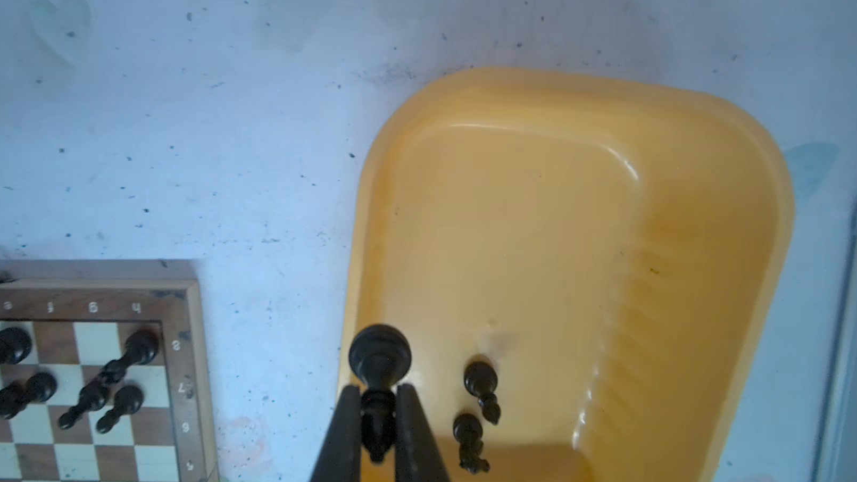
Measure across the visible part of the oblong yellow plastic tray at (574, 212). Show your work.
Actual span ≈ 16.4 cm
Opposite edges: (350, 267), (764, 317)
Span in the image = √((764 − 350)² + (317 − 267)²) = 417 px
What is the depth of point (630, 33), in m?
0.184
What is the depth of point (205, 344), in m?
0.221
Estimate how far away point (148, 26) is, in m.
0.191
